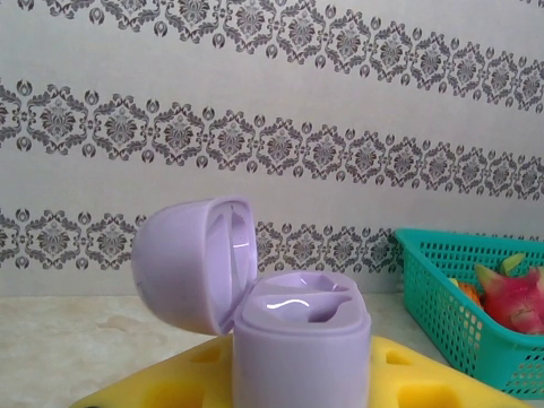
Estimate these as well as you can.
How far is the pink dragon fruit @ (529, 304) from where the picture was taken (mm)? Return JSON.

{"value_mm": 527}

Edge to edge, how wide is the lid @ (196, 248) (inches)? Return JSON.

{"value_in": 0.8}

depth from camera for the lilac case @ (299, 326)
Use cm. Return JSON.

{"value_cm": 6.1}

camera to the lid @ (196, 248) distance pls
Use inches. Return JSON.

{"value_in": 2.6}

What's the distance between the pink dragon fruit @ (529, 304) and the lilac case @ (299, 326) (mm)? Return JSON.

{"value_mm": 553}

